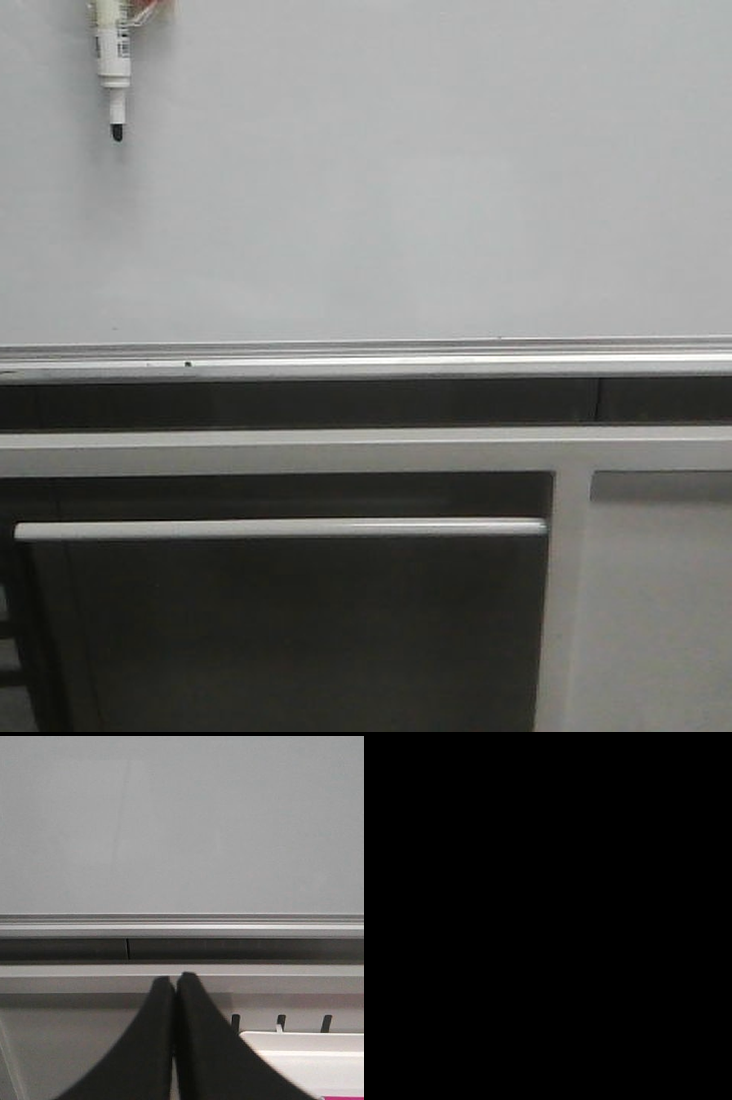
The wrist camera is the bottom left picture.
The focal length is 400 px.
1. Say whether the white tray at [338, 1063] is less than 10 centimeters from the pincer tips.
No.
